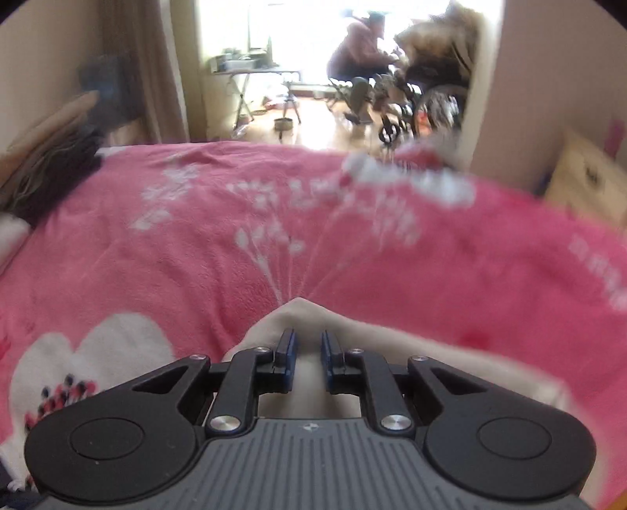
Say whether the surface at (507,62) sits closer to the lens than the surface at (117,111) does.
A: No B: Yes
B

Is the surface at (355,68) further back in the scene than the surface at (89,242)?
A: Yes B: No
A

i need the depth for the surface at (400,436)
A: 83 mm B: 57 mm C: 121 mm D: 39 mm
B

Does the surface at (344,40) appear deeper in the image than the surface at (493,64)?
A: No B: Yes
B

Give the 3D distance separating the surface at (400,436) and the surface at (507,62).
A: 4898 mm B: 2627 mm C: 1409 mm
C

